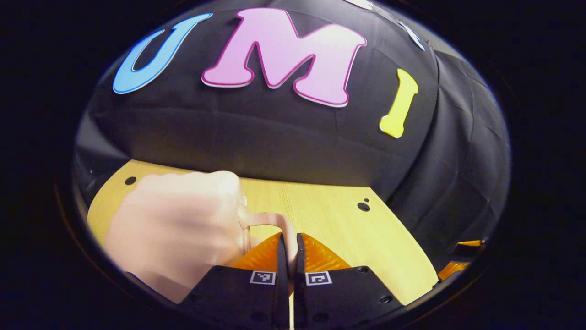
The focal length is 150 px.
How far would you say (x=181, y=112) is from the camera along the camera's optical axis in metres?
0.26

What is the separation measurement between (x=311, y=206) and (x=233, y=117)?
360 mm

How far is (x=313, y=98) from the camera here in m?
0.31

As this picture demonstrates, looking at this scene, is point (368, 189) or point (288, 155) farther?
point (368, 189)

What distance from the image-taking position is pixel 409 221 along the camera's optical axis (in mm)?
560

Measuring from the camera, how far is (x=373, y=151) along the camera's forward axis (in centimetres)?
46.1

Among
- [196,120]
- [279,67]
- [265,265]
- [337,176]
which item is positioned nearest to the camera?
[265,265]

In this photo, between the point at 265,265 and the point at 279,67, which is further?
the point at 279,67

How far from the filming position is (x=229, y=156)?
0.39 meters

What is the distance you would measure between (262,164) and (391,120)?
1.518 ft

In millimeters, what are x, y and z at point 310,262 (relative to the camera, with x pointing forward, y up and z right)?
(76, -69, 11)

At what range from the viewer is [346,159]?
0.47 metres

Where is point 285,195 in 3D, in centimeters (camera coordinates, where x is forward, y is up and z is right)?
(45.7, -9.7, -2.1)

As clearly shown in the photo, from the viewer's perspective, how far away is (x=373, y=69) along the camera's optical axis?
0.28 meters

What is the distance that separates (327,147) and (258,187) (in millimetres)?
255

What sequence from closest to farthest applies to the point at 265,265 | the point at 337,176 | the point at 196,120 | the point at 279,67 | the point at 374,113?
the point at 265,265
the point at 279,67
the point at 196,120
the point at 374,113
the point at 337,176

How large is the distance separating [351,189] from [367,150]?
20.4 cm

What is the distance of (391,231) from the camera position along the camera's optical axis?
38.2cm

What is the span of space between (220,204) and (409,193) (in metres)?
0.82

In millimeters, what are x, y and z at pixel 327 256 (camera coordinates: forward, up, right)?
(82, -69, 24)

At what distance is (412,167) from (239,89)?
0.81 meters

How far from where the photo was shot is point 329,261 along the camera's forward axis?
7.4cm

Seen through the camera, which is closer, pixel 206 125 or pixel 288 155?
pixel 206 125
